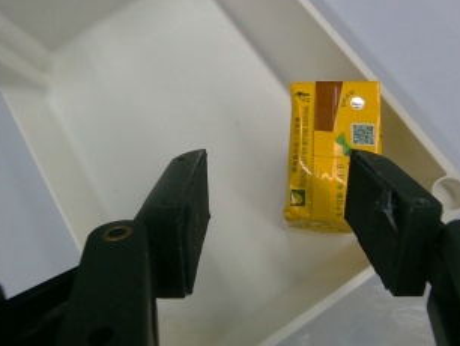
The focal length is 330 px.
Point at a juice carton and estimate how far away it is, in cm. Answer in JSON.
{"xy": [332, 154], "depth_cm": 13.5}
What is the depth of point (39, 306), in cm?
6.1
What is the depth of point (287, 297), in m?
0.220
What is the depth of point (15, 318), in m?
0.059
